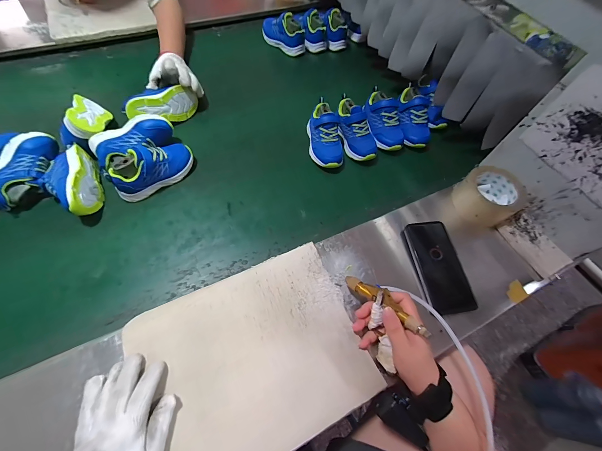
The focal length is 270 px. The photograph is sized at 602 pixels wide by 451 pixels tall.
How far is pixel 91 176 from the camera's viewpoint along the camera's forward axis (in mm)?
502

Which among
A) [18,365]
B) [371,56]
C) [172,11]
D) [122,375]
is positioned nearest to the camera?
[122,375]

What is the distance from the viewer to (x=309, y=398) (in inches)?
14.15

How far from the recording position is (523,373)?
3.237 ft

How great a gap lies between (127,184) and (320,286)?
0.384m

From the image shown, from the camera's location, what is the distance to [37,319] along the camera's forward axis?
1.359 ft

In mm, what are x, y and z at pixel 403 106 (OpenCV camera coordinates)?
(241, -282, 641)

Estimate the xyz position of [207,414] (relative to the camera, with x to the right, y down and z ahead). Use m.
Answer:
(-0.119, 0.241, 0.345)

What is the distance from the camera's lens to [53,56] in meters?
0.687

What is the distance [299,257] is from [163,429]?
0.911 ft

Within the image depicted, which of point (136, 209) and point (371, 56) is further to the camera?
point (371, 56)

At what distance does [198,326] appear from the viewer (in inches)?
15.44

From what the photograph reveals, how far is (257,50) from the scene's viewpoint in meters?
0.784

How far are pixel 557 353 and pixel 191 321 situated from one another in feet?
3.710

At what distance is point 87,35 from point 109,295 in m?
0.698

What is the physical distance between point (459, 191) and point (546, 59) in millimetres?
227

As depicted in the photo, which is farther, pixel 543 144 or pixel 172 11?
pixel 172 11

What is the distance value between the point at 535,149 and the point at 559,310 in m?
1.017

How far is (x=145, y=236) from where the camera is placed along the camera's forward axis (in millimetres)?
480

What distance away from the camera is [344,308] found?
41.8cm

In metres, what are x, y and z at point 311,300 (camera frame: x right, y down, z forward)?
(0.016, 0.116, 0.419)

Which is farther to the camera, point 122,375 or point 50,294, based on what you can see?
point 50,294

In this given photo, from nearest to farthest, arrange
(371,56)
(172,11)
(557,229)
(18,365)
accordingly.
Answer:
(18,365) → (557,229) → (172,11) → (371,56)
